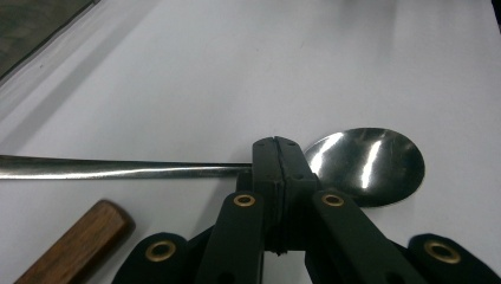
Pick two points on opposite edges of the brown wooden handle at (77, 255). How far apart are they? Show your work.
Actual size ≈ 1.4 cm
Endpoints: (61, 238), (90, 269)
Size in pixels = √((90 - 61)² + (269 - 238)²) = 42 px
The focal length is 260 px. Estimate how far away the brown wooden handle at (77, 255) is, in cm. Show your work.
Depth = focal length · actual size / size in pixels = 260 · 1.4 / 42 = 8.7 cm
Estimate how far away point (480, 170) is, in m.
0.126
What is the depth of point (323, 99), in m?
0.137
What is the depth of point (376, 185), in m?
0.097
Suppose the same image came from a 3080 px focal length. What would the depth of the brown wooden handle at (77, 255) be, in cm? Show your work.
Depth = focal length · actual size / size in pixels = 3080 · 1.4 / 42 = 102.7 cm
